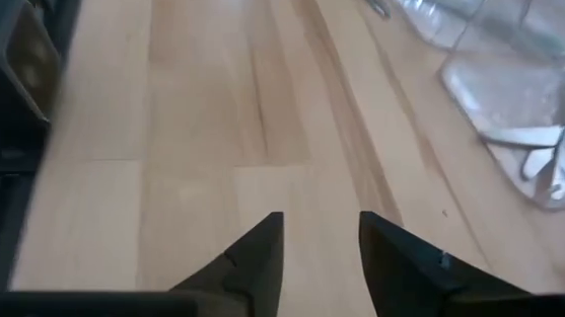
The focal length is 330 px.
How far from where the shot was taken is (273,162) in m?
0.189

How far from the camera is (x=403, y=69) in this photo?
0.274 m

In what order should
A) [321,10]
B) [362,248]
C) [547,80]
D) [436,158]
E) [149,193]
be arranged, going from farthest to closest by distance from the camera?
[547,80], [321,10], [436,158], [149,193], [362,248]

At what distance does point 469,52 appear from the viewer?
1.042ft

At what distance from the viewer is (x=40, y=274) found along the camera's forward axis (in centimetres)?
13.1

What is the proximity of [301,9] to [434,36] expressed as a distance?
0.134m

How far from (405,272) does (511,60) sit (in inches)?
13.98

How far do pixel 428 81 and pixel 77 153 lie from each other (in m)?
0.256

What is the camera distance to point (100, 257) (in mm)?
140

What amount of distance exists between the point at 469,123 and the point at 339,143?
122 mm

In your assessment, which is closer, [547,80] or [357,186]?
[357,186]

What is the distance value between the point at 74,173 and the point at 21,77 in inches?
1.82

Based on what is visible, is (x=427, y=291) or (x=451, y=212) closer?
(x=427, y=291)

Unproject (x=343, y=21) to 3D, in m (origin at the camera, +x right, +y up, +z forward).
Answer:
(0.054, 0.121, 0.292)

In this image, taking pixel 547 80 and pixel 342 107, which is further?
pixel 547 80

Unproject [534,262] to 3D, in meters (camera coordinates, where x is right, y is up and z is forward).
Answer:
(0.154, -0.064, 0.195)

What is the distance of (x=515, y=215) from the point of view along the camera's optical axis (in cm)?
21.3

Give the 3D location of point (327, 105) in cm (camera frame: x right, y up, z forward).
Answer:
(3.1, 3.6, 22.6)

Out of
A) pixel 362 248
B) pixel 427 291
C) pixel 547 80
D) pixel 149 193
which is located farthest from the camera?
pixel 547 80

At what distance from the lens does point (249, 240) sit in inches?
3.20

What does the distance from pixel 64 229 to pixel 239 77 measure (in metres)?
0.133

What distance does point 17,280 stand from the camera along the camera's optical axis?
129 mm

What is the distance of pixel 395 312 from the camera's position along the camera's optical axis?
0.077m
